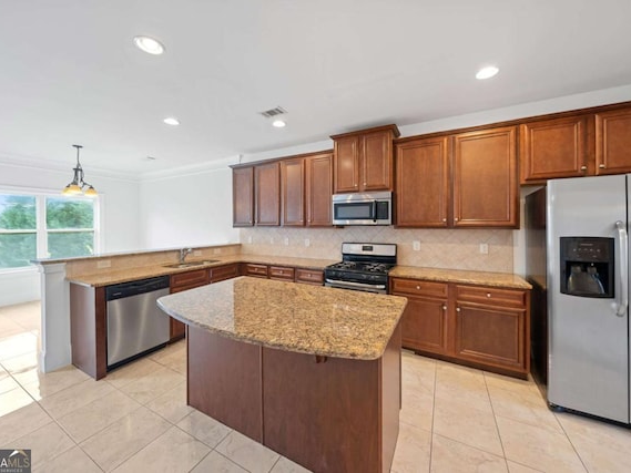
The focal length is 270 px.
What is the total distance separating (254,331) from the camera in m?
1.27

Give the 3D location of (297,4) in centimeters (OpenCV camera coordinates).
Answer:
(-10, -134, 154)

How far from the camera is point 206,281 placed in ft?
11.7

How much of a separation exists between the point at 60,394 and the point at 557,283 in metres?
4.17

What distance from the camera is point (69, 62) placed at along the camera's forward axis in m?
2.04

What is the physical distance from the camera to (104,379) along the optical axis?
2.52 metres

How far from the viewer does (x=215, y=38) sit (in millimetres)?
1793

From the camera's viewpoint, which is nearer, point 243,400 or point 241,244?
point 243,400

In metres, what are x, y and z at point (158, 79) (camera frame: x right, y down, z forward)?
(-1.34, -1.34, 2.27)

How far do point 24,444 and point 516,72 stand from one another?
4.54m

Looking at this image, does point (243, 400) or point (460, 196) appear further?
point (460, 196)

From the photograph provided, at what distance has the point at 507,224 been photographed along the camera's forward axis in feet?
8.73

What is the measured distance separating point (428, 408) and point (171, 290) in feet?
9.37

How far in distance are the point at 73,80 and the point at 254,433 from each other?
3.16 m

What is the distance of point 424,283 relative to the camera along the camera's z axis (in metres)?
2.82

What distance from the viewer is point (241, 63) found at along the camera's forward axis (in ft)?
6.85

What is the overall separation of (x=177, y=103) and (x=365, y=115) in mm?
2020

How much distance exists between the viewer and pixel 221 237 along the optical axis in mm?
5181

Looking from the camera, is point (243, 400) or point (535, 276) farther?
point (535, 276)

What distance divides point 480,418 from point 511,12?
108 inches

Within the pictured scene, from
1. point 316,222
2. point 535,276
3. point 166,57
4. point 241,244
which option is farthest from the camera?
point 241,244

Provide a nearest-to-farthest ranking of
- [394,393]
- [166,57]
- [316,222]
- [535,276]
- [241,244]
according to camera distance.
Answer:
[394,393]
[166,57]
[535,276]
[316,222]
[241,244]

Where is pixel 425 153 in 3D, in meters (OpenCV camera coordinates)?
(1.24, -0.94, 3.02)
